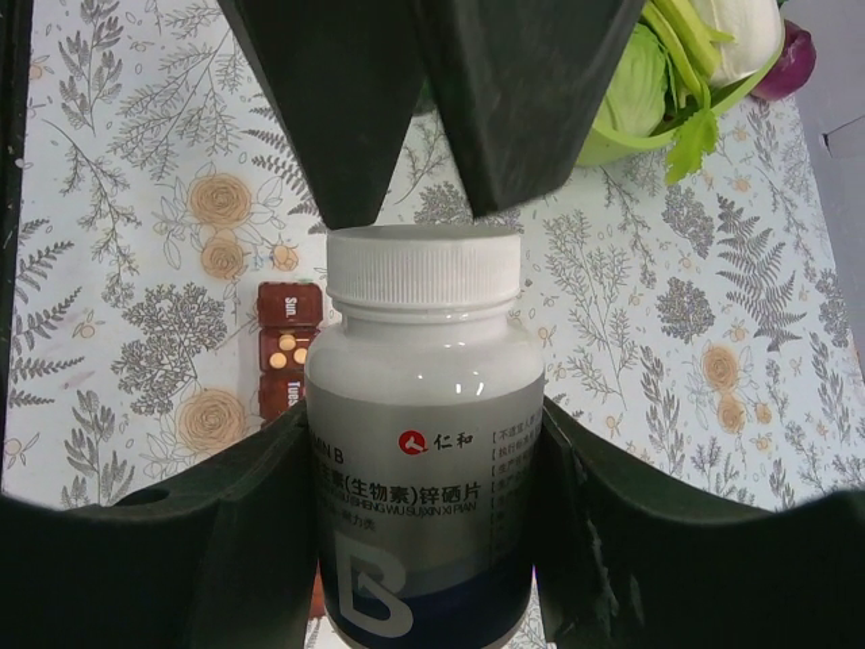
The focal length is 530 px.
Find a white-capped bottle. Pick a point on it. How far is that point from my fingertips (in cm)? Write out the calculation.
Where the fingertips would meet: at (428, 398), depth ≈ 14.9 cm
White-capped bottle: at (425, 384), depth ≈ 9.1 cm
Forward = object depth − fingertip depth = 9.1 − 14.9 = -5.8 cm
Right of the fingertips ≈ 0.0 cm
Down from the fingertips ≈ -1.0 cm
Distance = √(forward² + right² + down²) = √((-5.8)² + 0.0² + (-1.0)²) = 5.9 cm
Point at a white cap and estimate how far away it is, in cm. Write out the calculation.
Pixel: (383, 267)
Opposite edges: (327, 267), (519, 267)
Span in pixels = 519 − 327 = 192 px
Real span ≈ 3.6 cm
Depth = focal length × real span ÷ span in pixels = 530 × 3.6 ÷ 192 = 9.9 cm
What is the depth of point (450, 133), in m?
0.06
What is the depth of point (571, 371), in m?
0.41
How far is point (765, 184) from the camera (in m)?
0.53
